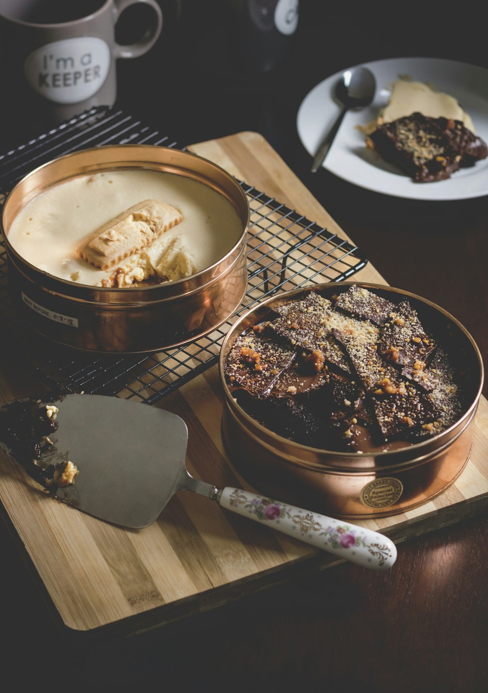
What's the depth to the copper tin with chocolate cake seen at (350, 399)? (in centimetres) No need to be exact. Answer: 70 centimetres
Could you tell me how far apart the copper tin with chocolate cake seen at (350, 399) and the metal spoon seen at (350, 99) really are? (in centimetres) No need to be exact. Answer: 42 centimetres
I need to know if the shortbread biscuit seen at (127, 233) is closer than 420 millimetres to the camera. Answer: nope
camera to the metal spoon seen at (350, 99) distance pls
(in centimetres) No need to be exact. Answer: 102 centimetres
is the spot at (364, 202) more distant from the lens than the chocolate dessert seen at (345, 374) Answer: yep
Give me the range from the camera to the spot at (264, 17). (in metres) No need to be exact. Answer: 1.02 metres
